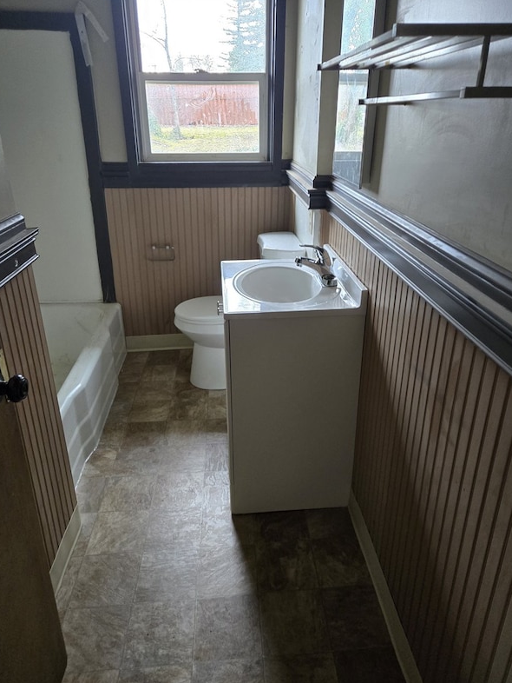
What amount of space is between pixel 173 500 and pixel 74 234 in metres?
1.80

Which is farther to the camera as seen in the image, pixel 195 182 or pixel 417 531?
pixel 195 182

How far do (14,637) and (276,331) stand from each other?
43.2 inches

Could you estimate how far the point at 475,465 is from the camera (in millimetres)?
998

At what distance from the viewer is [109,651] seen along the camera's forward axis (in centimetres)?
145

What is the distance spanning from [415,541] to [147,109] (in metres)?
2.63

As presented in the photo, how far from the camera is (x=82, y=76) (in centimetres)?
263

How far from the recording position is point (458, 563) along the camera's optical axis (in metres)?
1.08

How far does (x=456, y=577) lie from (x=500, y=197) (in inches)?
32.1

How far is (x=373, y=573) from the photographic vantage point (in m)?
1.67

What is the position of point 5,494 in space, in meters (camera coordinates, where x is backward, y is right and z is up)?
(-1.09, -0.56, -0.34)

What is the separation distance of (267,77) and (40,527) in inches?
102

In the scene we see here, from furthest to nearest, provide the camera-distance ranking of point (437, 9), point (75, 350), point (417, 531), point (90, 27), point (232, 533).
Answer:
1. point (75, 350)
2. point (90, 27)
3. point (232, 533)
4. point (417, 531)
5. point (437, 9)

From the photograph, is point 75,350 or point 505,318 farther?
point 75,350

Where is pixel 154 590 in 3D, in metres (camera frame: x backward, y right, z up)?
(-1.63, -0.34, -0.83)

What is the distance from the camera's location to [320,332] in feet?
5.63

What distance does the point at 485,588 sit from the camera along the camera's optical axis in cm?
97

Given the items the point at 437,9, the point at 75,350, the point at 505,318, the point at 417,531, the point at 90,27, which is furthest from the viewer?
the point at 75,350

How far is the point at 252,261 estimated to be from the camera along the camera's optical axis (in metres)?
2.24

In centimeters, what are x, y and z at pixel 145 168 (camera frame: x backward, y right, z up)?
(-287, -66, 103)

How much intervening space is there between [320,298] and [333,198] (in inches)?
18.4

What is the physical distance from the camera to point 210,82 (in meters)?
2.77

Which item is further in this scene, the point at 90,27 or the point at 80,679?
the point at 90,27
